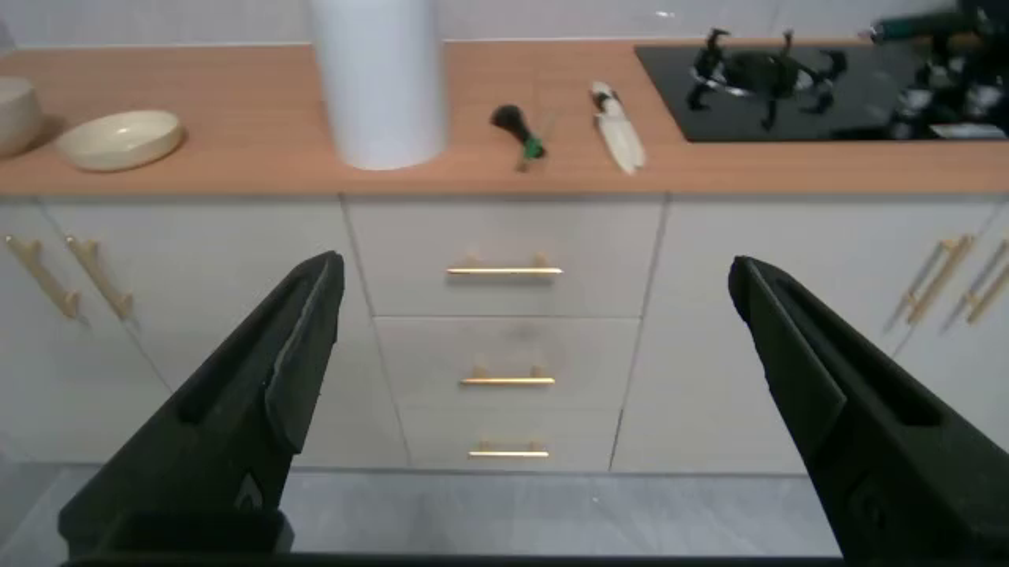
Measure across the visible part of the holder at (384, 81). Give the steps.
Real size ≈ 12.9 cm
Endpoints: (323, 88), (444, 75)
Size in the image = sqrt((444 - 323)^2 + (88 - 75)^2) = 122 px
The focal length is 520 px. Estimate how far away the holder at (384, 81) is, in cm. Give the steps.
Depth = focal length * real size / size in the image = 520 * 12.9 / 122 = 55.0 cm
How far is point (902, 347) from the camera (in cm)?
74.3
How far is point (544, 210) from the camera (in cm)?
59.4
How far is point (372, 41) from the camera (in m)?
0.494
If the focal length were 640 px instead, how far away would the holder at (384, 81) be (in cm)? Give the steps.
Depth = focal length * real size / size in the image = 640 * 12.9 / 122 = 67.7 cm
